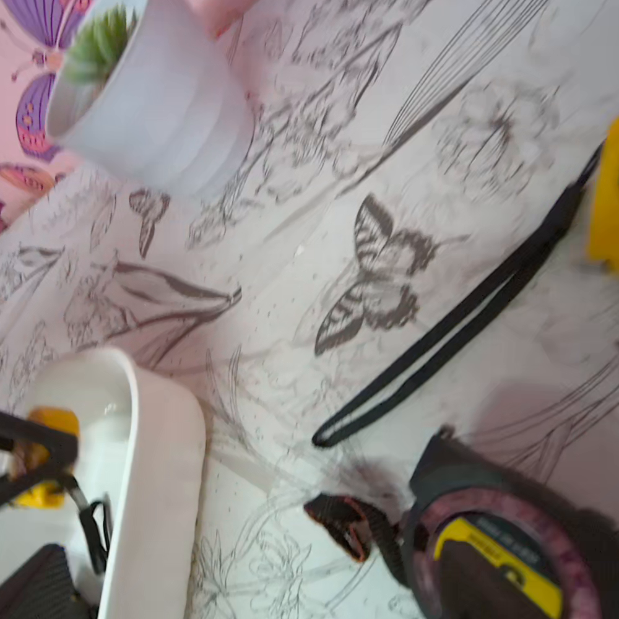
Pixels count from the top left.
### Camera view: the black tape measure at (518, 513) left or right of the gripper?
right

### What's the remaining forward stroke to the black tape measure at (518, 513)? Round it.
3 centimeters

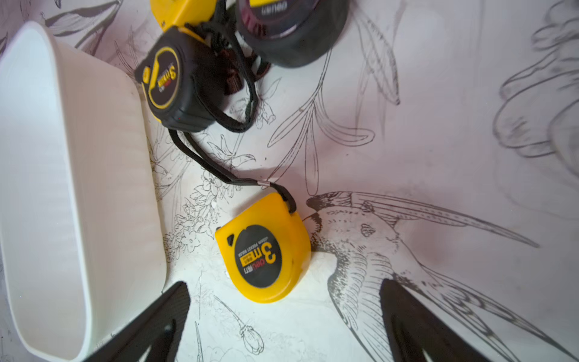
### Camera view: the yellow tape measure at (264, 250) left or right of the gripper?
left

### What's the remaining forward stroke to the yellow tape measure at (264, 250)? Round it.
3 centimeters

